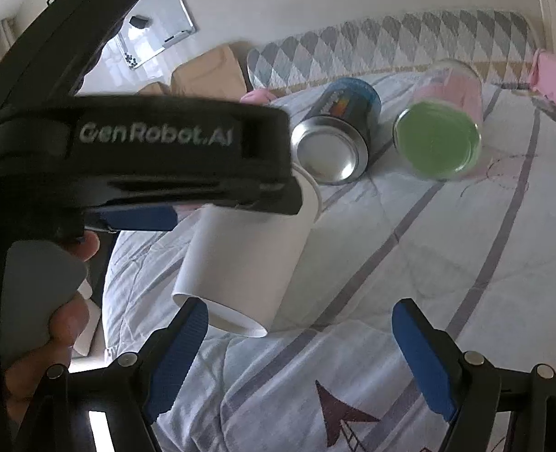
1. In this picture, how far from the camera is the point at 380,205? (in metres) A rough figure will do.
Approx. 0.18 metres
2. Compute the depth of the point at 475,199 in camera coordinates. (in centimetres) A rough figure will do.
Approx. 15 centimetres
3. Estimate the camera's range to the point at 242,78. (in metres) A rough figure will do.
Approx. 1.35 metres
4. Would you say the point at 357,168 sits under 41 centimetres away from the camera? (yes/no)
Yes
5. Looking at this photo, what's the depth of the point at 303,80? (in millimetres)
Approx. 1219 millimetres
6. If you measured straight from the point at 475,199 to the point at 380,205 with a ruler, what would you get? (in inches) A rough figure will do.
Approx. 3 inches
